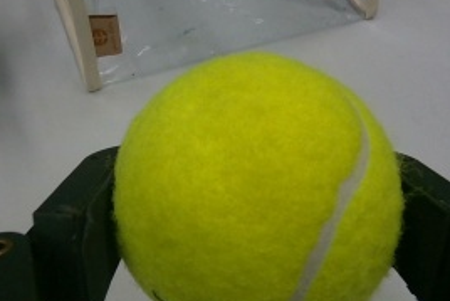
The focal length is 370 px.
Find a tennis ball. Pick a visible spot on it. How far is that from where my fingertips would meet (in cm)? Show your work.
Where the fingertips would meet: pixel (244, 177), depth ~ 11.2 cm
Tennis ball: pixel (257, 195), depth ~ 4.8 cm
Forward = object depth - fingertip depth = 4.8 - 11.2 = -6.4 cm
Right of the fingertips ~ -0.3 cm
Down from the fingertips ~ -0.2 cm
Distance = sqrt(forward**2 + right**2 + down**2) = sqrt((-6.4)**2 + (-0.3)**2 + (-0.2)**2) = 6.4 cm
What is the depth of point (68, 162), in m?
0.231
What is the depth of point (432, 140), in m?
0.250
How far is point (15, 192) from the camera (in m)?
0.219
